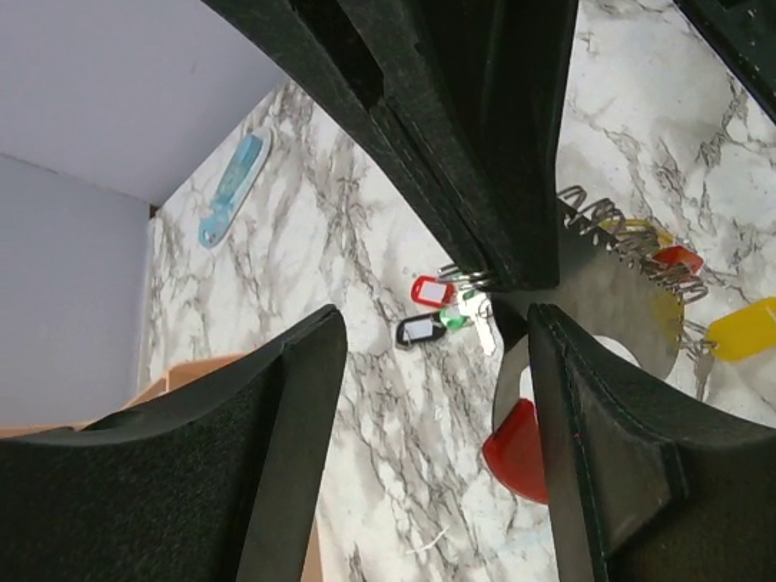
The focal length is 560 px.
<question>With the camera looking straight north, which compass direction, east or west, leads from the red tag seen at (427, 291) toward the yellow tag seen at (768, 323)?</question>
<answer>east</answer>
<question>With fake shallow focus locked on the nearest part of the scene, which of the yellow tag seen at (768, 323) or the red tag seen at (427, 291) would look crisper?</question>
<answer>the yellow tag</answer>
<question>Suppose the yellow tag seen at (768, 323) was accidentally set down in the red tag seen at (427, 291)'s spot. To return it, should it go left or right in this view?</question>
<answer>right</answer>
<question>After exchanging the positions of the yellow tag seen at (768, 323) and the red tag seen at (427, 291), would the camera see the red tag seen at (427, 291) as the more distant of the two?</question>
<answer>no</answer>
